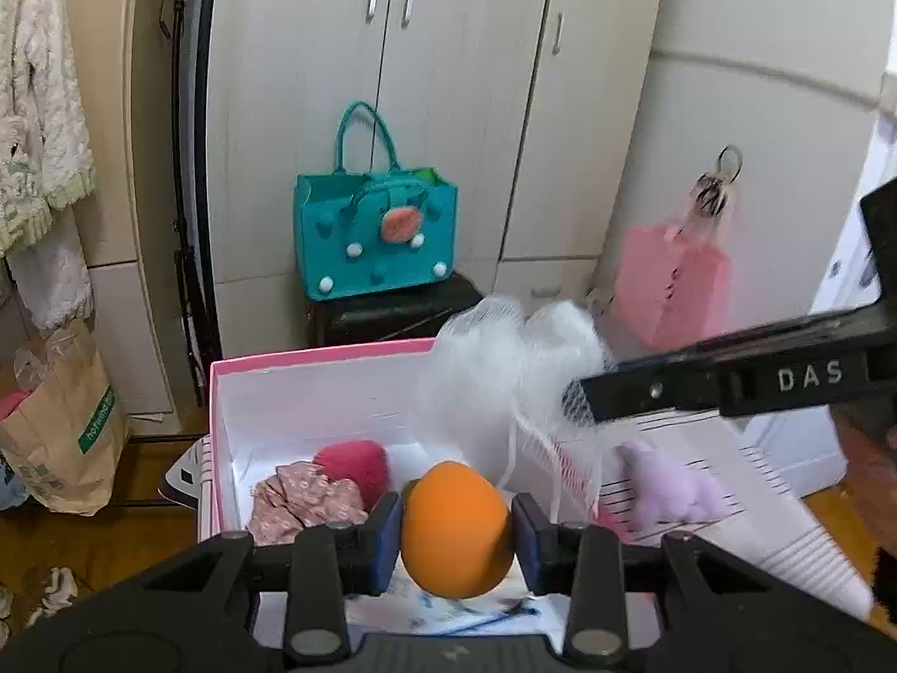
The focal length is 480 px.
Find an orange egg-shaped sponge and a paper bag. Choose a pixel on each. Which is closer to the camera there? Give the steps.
Orange egg-shaped sponge: pixel (455, 536), depth ~ 13.5 cm
Paper bag: pixel (58, 420), depth ~ 69.2 cm
Compare the depths: 13.5 < 69.2
Closer: orange egg-shaped sponge
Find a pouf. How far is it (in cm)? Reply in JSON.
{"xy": [507, 363], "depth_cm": 17.4}
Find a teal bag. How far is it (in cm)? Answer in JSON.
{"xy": [378, 241], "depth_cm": 83.4}
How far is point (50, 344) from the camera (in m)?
0.725
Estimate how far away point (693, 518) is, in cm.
39.1
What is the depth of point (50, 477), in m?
0.692
